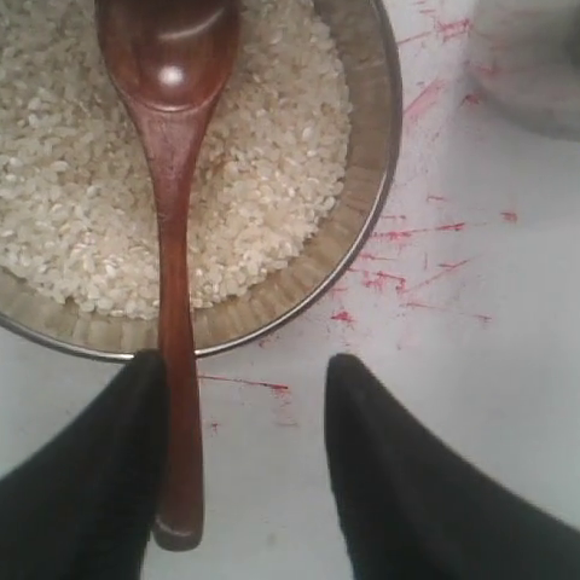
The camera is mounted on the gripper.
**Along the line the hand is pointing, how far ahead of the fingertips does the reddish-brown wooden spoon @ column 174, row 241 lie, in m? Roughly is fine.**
0.06

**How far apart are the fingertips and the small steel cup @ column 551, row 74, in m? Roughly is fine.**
0.14

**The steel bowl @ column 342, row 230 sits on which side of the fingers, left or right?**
right

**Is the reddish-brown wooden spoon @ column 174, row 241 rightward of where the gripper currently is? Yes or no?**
No.

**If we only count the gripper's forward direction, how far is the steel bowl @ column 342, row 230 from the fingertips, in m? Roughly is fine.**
0.07

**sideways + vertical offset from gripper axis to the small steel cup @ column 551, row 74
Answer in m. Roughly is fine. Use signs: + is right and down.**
(0.09, -0.06)

